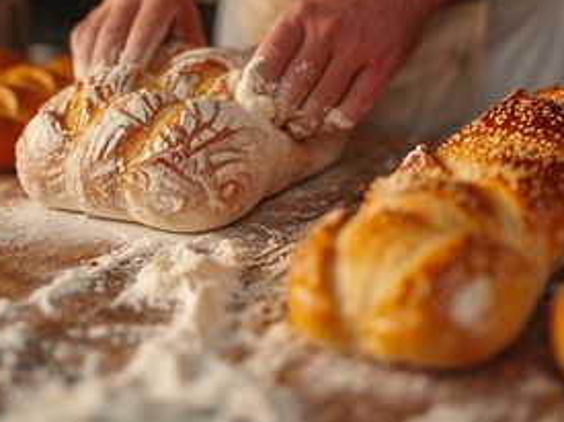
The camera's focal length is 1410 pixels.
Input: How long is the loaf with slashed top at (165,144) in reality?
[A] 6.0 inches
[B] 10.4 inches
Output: B
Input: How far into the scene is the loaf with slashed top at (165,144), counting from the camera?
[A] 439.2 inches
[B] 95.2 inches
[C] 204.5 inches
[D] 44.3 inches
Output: D
